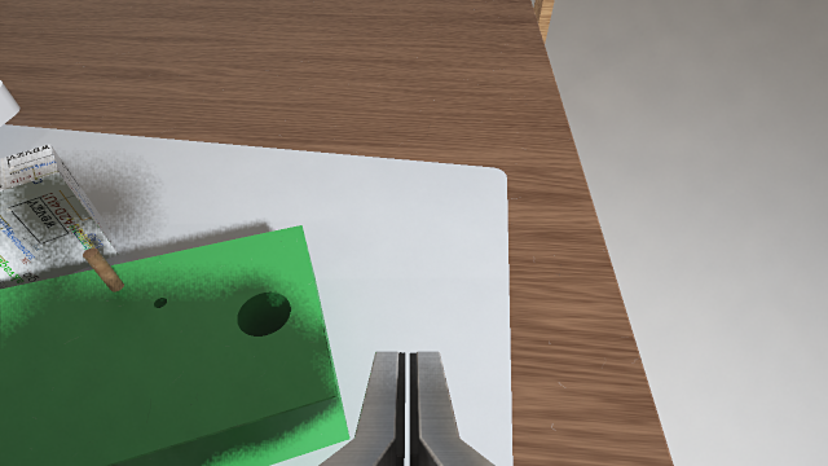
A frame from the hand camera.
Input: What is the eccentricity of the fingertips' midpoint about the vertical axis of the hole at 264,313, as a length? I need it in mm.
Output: 90 mm
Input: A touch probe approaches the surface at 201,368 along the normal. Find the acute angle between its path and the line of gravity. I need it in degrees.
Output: 0 degrees
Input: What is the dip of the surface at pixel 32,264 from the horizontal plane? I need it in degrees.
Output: 90 degrees
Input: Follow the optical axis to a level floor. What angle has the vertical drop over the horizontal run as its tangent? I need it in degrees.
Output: 46 degrees
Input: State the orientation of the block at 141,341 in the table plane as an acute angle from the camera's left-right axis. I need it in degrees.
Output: 18 degrees
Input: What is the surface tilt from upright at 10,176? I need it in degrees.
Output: 90 degrees
